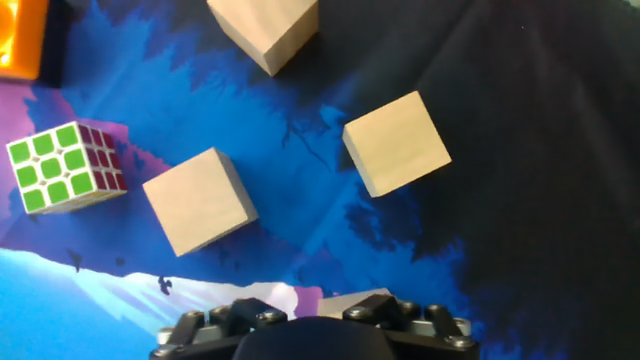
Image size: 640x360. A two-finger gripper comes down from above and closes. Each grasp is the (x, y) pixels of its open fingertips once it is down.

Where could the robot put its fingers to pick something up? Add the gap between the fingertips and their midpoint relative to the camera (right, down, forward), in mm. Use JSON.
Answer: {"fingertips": [[345, 170], [436, 125]], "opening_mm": 81, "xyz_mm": [55, -22, 360]}

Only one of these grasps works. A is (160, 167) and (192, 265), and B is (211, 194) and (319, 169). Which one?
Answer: A

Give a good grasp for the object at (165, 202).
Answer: [[157, 224], [253, 179]]

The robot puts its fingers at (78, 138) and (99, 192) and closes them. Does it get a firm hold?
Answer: No

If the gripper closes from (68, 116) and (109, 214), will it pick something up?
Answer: Yes

